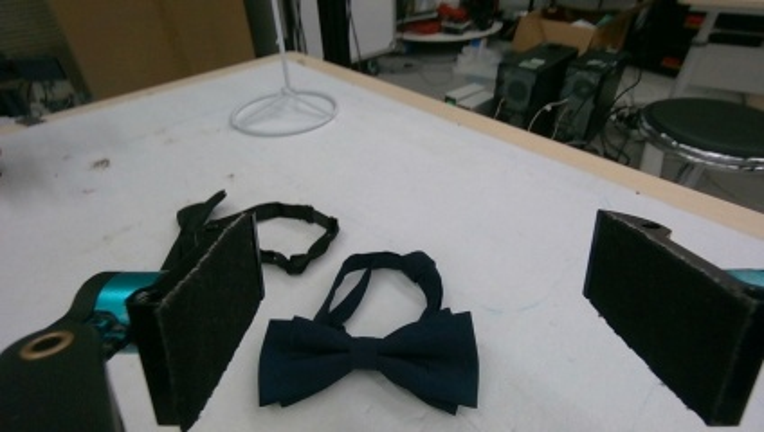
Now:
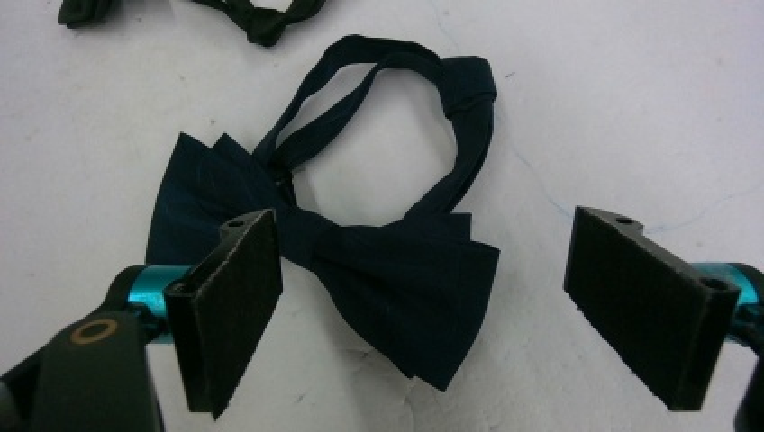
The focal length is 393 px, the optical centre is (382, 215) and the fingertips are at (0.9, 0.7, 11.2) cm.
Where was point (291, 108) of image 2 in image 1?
[330, 295]
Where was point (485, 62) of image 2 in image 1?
[423, 252]
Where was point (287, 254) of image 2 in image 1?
[360, 366]
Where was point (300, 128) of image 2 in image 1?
[338, 304]
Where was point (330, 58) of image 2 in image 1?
[345, 267]
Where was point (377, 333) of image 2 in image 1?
[425, 388]
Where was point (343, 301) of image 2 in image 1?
[401, 379]
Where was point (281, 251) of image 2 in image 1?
[355, 365]
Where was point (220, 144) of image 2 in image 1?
[298, 318]
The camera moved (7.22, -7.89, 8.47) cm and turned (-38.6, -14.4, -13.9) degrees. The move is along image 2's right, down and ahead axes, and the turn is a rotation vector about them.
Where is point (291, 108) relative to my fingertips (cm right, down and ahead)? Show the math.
In image 1: (330, 295)
Lens distortion: small
Without the rotation = (330, 295) rotated by (38.6, 14.4, 13.9) degrees = (448, 12)
Shift in x = 448 − 291 = 157 px
Pixels from centre = 448 − 382 = 66 px
Depth = (focal length × move right − pixels from centre × move ahead) ÷ shift = (393 × 7.22 − 66 × 8.47) ÷ 157 = (2837.46 − 559.02) ÷ 157 = 2278.44 ÷ 157 = 14.5 cm
Right of the camera = (x − centre x) × depth ÷ focal length = (291 − 382) × 14.5 ÷ 393 = -3.4 cm
Down from the camera = (y − centre y) × depth ÷ focal length = (108 − 215) × 14.5 ÷ 393 = -3.9 cm
From the fingertips = (right, down, depth) − fingertips = (-3.4, -3.9, 14.5) − (0.9, 0.7, 11.2) = (-4.3, -4.6, 3.3) cm
Between the fingers? no
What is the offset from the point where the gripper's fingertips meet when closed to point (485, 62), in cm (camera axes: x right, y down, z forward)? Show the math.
In image 1: (423, 252)
Lens distortion: small
Without the rotation = (423, 252) rotated by (38.6, 14.4, 13.9) degrees = (574, -21)
Shift in x = 574 − 485 = 89 px
Pixels from centre = 574 − 382 = 192 px
Depth = (focal length × move right − pixels from centre × move ahead) ÷ shift = (393 × 7.22 − 192 × 8.47) ÷ 89 = (2837.46 − 1626.24) ÷ 89 = 1211.22 ÷ 89 = 13.6 cm
Right of the camera = (x − centre x) × depth ÷ focal length = (485 − 382) × 13.6 ÷ 393 = 3.6 cm
Down from the camera = (y − centre y) × depth ÷ focal length = (62 − 215) × 13.6 ÷ 393 = -5.3 cm
From the fingertips = (right, down, depth) − fingertips = (3.6, -5.3, 13.6) − (0.9, 0.7, 11.2) = (2.7, -6.0, 2.4) cm
Between the fingers? no
